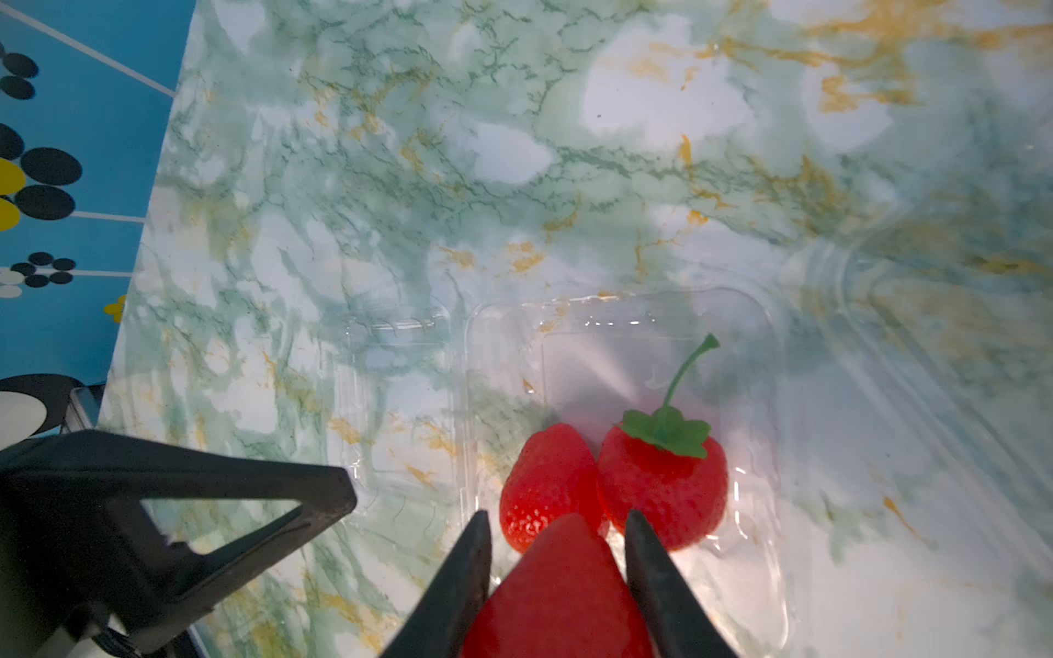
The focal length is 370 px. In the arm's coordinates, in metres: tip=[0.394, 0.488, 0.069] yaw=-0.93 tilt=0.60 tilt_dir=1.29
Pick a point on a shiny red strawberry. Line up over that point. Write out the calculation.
Shiny red strawberry: pixel (561, 599)
Spot straight below the gripper: (548, 531)
Offset right in the image ≈ 0.011 m
Offset up in the image ≈ 0.000 m
Image right, in the arm's axes = (cos(yaw), sin(yaw)) = (cos(-0.93), sin(-0.93)) = (0.598, -0.802)
Image up, in the arm's axes = (-sin(yaw), cos(yaw)) = (0.802, 0.598)
Move = offset right · image right + offset up · image up = 0.011 · (0.598, -0.802) + 0.000 · (0.802, 0.598) = (0.007, -0.009) m
Goal = tip + move = (0.394, 0.488) + (0.007, -0.009) = (0.401, 0.479) m
Length of the move = √(0.007² + (-0.009)²) = 0.011 m
Lined up before moving (within 0.02 m)? 0.011 < 0.02, so yes
